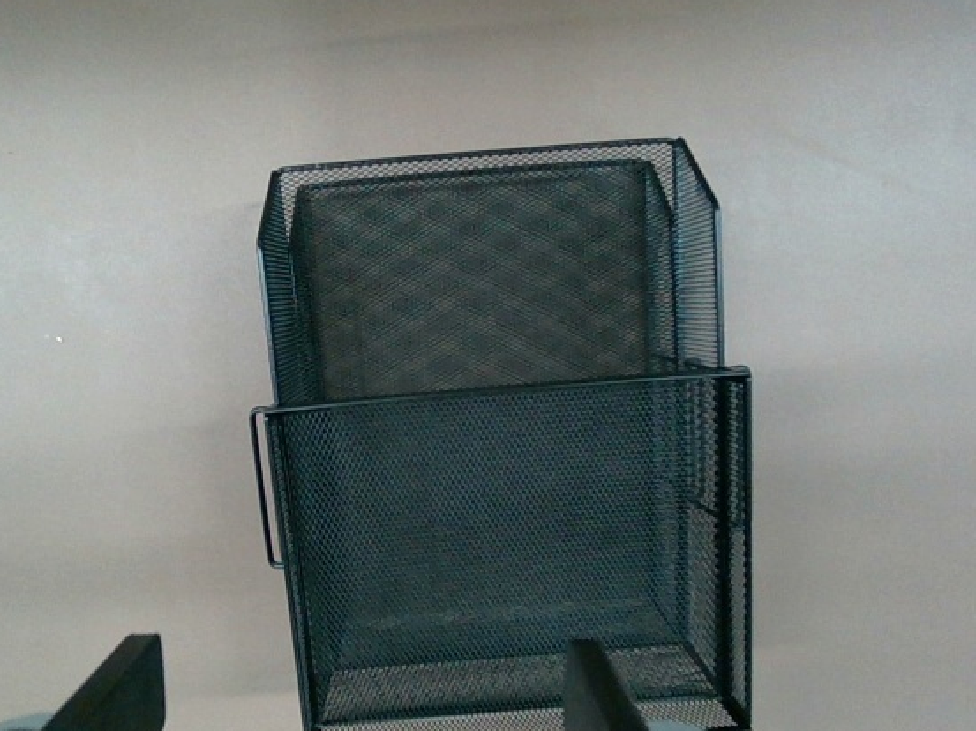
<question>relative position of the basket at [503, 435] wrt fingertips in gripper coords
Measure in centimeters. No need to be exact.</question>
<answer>right 8, up 0, forward 33</answer>
